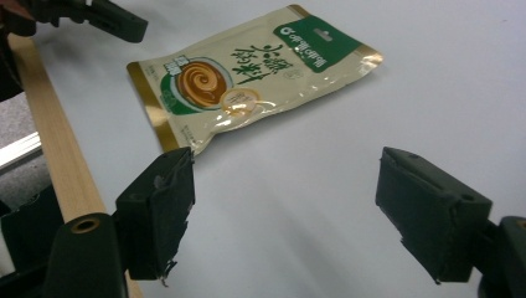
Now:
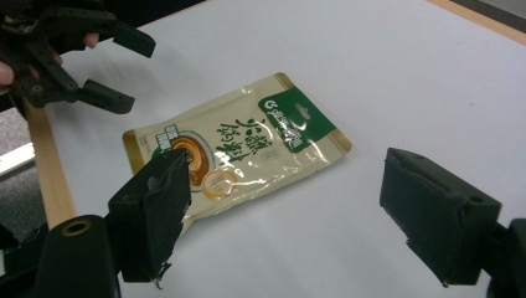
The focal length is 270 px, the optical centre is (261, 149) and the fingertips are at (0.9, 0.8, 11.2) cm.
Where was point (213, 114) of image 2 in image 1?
[226, 43]
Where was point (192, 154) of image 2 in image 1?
[207, 76]
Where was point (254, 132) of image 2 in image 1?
[273, 55]
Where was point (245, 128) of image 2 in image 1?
[261, 52]
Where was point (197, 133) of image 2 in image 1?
[210, 58]
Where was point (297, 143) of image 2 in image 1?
[320, 63]
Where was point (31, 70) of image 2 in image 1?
out of view
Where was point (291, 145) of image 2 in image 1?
[314, 66]
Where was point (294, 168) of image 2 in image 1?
[319, 85]
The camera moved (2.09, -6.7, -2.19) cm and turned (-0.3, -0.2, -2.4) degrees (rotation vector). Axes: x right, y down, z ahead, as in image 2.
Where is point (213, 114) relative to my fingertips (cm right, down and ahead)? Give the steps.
Match in image 1: (226, 43)
Lens distortion: small
Corrected for the turn = (226, 43) rotated by (0.3, 0.2, 2.4) degrees = (231, 40)
Shift in y = 40 - 114 = -74 px
Pixels from centre = 40 - 149 = -109 px
Depth = (focal length × move down - pixels from centre × move ahead) / shift = (270 × (-6.7) - (-109) × (-2.19)) / (-74) = (-1809 - 238.71) / (-74) = -2047.71 / (-74) = 27.7 cm
Right of the camera = (x - centre x) × depth / focal length = (213 - 261) × 27.7 / 270 = -4.9 cm
Down from the camera = (y - centre y) × depth / focal length = (114 - 149) × 27.7 / 270 = -3.6 cm
From the fingertips = (right, down, depth) - fingertips = (-4.9, -3.6, 27.7) - (0.9, 0.8, 11.2) = (-5.8, -4.4, 16.5) cm
Between the fingers? no
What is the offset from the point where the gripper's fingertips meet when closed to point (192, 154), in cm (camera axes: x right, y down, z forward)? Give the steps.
Match in image 1: (207, 76)
Lens distortion: small
Corrected for the turn = (207, 76) rotated by (0.3, 0.2, 2.4) degrees = (211, 72)
Shift in y = 72 - 154 = -82 px
Pixels from centre = 72 - 149 = -77 px
Depth = (focal length × move down - pixels from centre × move ahead) / shift = (270 × (-6.7) - (-77) × (-2.19)) / (-82) = (-1809 - 168.63) / (-82) = -1977.63 / (-82) = 24.1 cm
Right of the camera = (x - centre x) × depth / focal length = (192 - 261) × 24.1 / 270 = -6.2 cm
Down from the camera = (y - centre y) × depth / focal length = (154 - 149) × 24.1 / 270 = 0.4 cm
From the fingertips = (right, down, depth) - fingertips = (-6.2, 0.4, 24.1) - (0.9, 0.8, 11.2) = (-7.1, -0.4, 12.9) cm
Between the fingers? no
